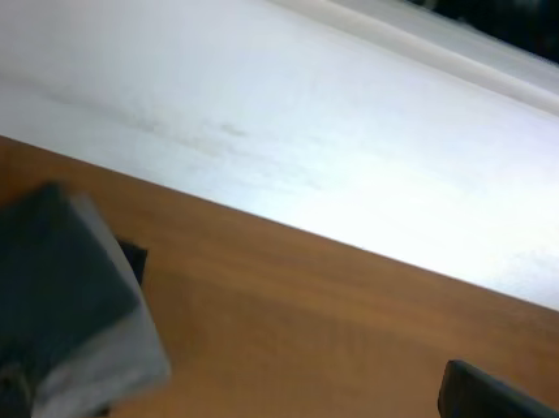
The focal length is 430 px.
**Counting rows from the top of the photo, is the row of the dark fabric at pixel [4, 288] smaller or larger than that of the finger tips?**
Smaller.

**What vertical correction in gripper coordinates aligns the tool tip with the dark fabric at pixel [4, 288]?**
17.4 cm down.

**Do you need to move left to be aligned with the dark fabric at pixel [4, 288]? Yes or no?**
yes

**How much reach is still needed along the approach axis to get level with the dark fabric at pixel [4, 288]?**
30.2 cm.

